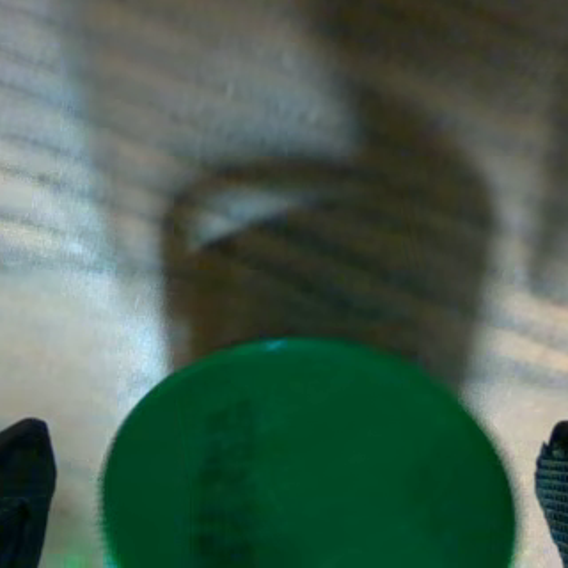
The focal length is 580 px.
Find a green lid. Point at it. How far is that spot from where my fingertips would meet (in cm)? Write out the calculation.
Where the fingertips would meet: pixel (286, 453), depth ≈ 9.5 cm
Green lid: pixel (300, 458), depth ≈ 9.8 cm
Forward = object depth - fingertip depth = 9.8 - 9.5 = 0.3 cm
Right of the fingertips ≈ 0.2 cm
Down from the fingertips ≈ 0.2 cm
Distance = √(forward² + right² + down²) = √(0.3² + 0.2² + 0.2²) = 0.4 cm
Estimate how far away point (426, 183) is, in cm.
10.5
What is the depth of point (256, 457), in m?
0.10
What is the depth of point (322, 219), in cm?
10.9
